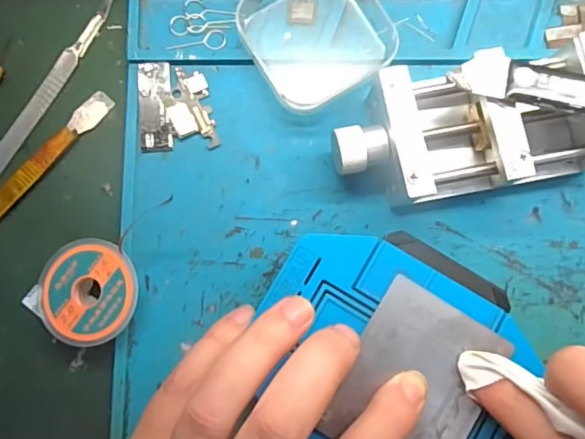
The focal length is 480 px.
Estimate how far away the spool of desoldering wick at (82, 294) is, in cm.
21.6
